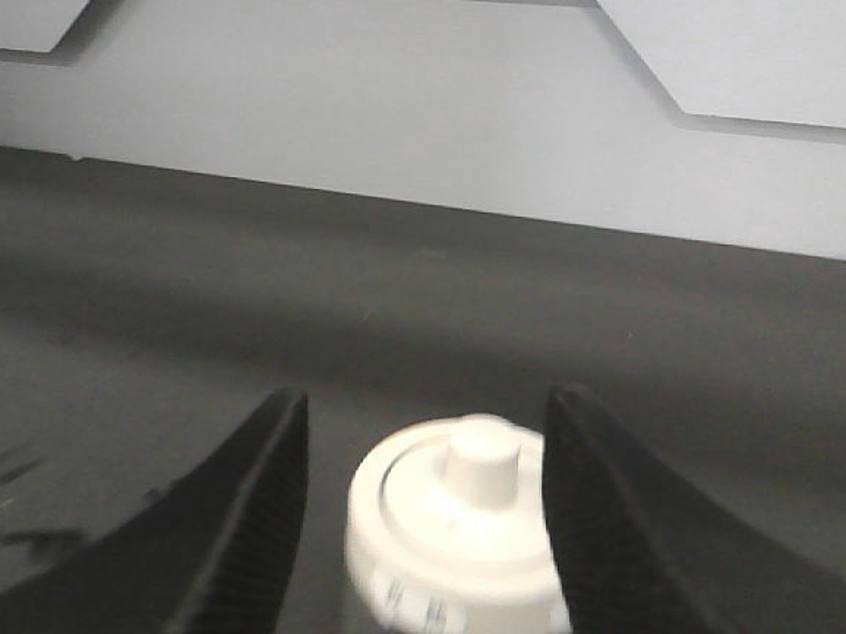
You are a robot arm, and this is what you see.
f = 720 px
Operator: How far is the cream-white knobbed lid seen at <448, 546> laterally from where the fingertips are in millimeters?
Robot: Right 6 mm
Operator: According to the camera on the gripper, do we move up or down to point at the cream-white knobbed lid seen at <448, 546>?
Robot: Down
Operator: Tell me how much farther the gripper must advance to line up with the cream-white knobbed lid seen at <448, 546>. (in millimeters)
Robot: 60 mm
